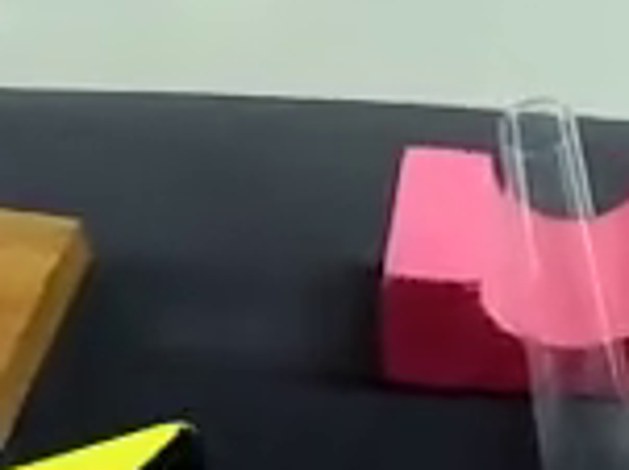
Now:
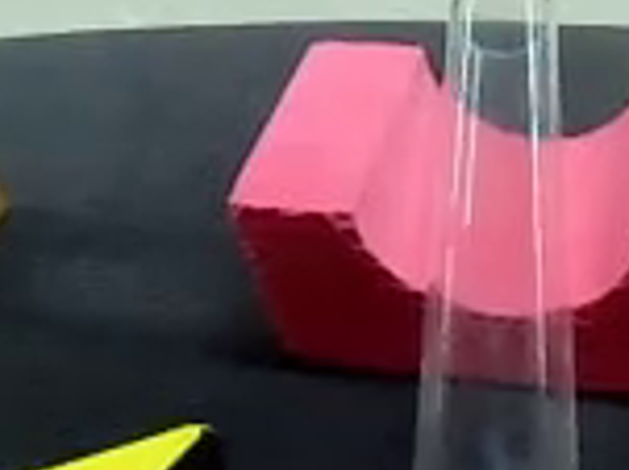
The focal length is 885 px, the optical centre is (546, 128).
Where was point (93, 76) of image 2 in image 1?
[135, 137]
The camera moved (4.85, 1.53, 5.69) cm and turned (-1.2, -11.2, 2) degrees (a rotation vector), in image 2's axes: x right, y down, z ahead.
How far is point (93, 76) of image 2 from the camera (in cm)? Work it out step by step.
Match in image 1: (135, 137)
Lens distortion: too large to triangulate
Depth ≈ 22.3 cm
